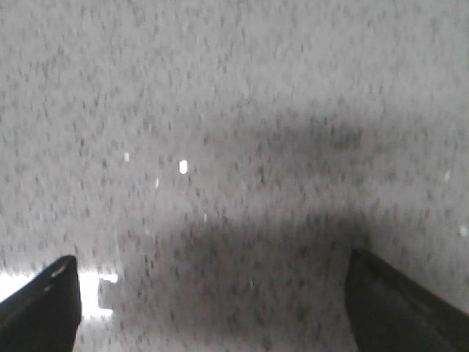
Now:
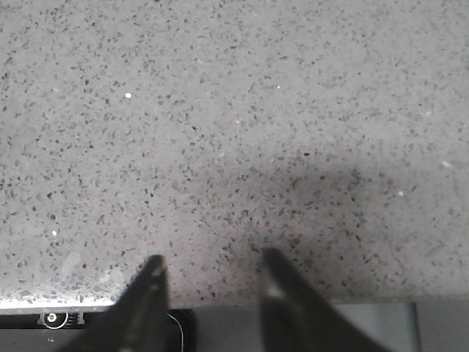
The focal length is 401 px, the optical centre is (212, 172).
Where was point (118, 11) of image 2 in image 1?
[115, 62]
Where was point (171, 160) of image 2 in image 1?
[173, 229]
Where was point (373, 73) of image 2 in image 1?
[389, 131]
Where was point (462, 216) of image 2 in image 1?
out of view
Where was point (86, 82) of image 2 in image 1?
[82, 142]
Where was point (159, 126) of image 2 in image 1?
[160, 191]
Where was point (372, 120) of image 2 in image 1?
[387, 184]
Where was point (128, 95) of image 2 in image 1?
[126, 156]
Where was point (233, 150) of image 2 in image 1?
[239, 218]
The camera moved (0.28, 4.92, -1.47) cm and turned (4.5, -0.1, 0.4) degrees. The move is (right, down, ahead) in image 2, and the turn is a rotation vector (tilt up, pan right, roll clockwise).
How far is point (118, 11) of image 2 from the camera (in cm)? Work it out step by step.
Match in image 1: (115, 62)
Lens distortion: small
Without the rotation = (115, 62) rotated by (-4.5, 0.1, -0.4) degrees = (117, 96)
Disparity in y = 96 - 11 = 85 px
Pixels from centre = 96 - 172 = -76 px
Depth = (focal length * move down - pixels from centre * move ahead) / disparity = (401 * 4.92 - (-76) * (-1.47)) / 85 = (1972.92 - 111.72) / 85 = 1861.2 / 85 = 21.9 cm
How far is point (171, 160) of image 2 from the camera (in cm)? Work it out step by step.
Match in image 1: (173, 229)
Lens distortion: small
Without the rotation = (173, 229) rotated by (-4.5, 0.1, -0.4) degrees = (174, 262)
Disparity in y = 262 - 160 = 102 px
Pixels from centre = 262 - 172 = 90 px
Depth = (focal length * move down - pixels from centre * move ahead) / disparity = (401 * 4.92 - 90 * (-1.47)) / 102 = (1972.92 - (-132.3)) / 102 = 2105.22 / 102 = 20.6 cm
